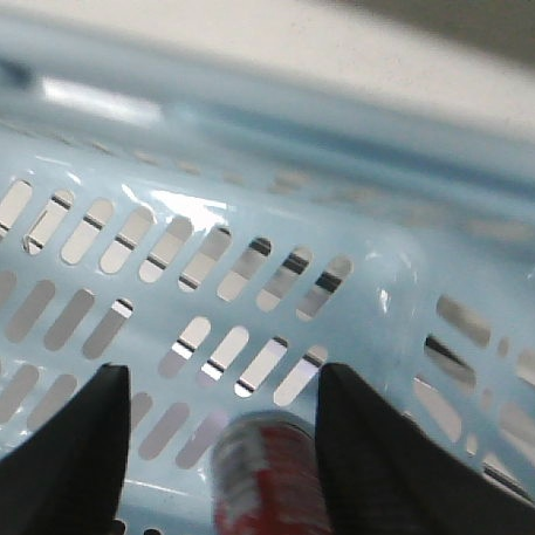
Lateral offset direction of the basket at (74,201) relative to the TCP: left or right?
left

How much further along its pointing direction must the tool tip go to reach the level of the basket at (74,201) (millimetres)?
about 142 millimetres

